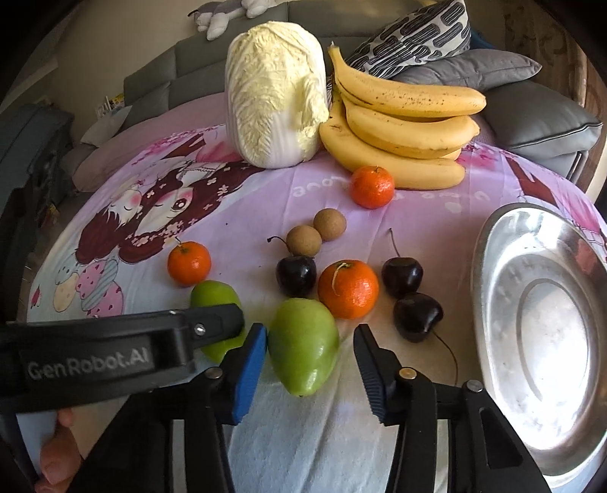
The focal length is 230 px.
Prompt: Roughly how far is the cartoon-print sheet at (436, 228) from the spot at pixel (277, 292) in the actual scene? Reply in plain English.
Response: Roughly 14.0cm in a straight line.

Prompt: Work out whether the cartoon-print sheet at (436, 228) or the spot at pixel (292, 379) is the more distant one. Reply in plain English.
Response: The more distant is the cartoon-print sheet at (436, 228).

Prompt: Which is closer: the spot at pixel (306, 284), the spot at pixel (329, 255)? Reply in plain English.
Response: It looks like the spot at pixel (306, 284) is nearer.

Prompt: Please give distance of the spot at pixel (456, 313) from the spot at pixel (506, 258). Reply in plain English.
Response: My estimate is 7.6cm.

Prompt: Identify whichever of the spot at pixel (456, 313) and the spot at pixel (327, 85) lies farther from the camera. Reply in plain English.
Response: It's the spot at pixel (327, 85).

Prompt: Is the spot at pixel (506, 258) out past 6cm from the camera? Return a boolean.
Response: True

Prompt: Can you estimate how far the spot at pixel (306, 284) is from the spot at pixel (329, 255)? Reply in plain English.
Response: approx 3.5cm

